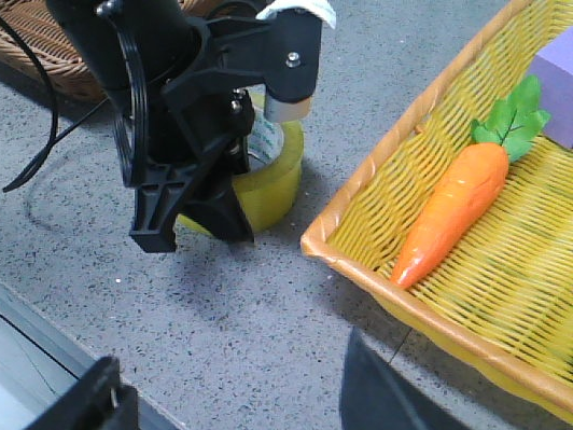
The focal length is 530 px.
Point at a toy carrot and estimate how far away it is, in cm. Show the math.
Pixel: (469, 188)
Opposite edges: (448, 168), (494, 200)
Size in pixels = sqrt((494 - 448)**2 + (200 - 168)**2) = 56 px
Real size ~ 3.7 cm
Depth = focal length * real size / size in pixels = 530 * 3.7 / 56 = 35.0 cm
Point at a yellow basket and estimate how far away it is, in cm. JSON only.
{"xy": [494, 306], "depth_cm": 34.3}
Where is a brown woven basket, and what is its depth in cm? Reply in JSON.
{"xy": [28, 16], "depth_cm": 55.1}
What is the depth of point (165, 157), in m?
0.30
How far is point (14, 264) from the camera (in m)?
0.38
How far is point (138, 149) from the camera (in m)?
0.26
